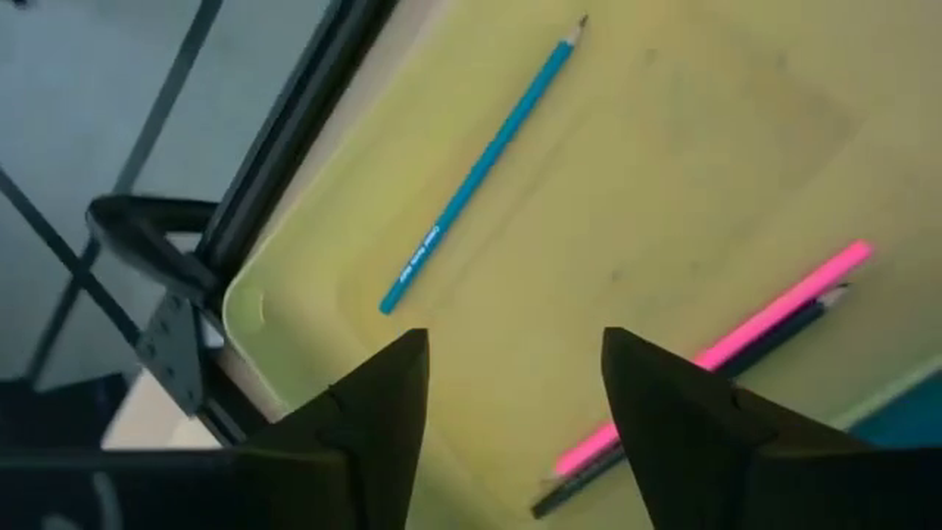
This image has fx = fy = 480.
Question: Find: distance between gripper tips and the pink pencil at x=780, y=315. I need it in inches. A rough figure will do. Format: JSON
Answer: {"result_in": 6}

Question: Give me the in-plane correction for aiming the gripper at the blue pencil at x=479, y=164. I need it in inches. A rough figure will do. Format: JSON Use signs: + is right and down.
Answer: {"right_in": 0, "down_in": -1}

Question: You're trying to reach the yellow bin at x=692, y=164. Move left or right? Format: JSON
Answer: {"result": "right"}

Question: In the wrist cam view, is the yellow bin at x=692, y=164 up or down from where the gripper points, and by how much, in inches? A rough figure will do. Format: JSON Count down as positive.
Answer: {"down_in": -1}

Question: Guess how far the yellow bin at x=692, y=164 is from the lens. I need it in inches. A rough figure will do. Format: JSON
Answer: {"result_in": 8}

